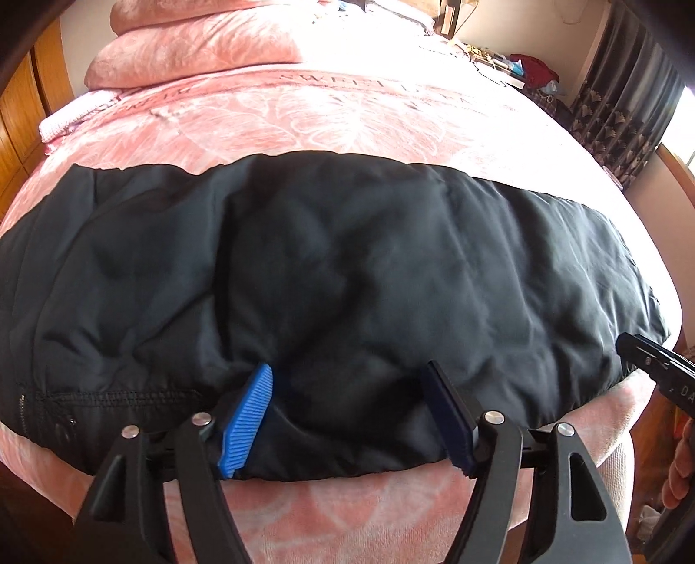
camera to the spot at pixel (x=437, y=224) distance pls approximately 0.150 meters
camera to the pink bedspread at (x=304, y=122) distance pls approximately 0.251 meters
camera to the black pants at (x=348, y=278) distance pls approximately 0.131 meters
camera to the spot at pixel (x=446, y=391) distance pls approximately 0.089 meters
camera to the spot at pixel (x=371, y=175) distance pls approximately 0.153 meters
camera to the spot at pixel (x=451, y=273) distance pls approximately 0.139 meters
